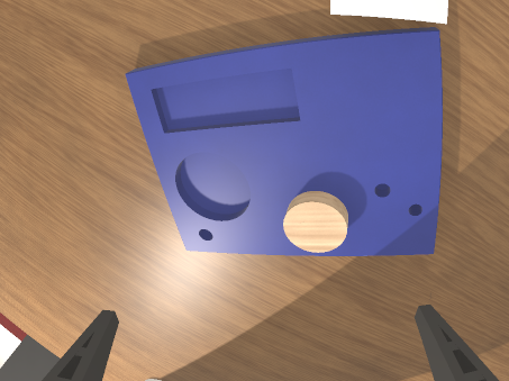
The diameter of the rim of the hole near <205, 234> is 1.0 centimeters.
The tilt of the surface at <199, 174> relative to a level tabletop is 0°.
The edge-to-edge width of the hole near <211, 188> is 4.7 centimeters.
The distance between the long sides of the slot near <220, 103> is 2.6 centimeters.
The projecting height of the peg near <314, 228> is 1.0 centimeters.
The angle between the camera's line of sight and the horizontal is 53°.
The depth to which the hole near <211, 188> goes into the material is 0.7 centimeters.
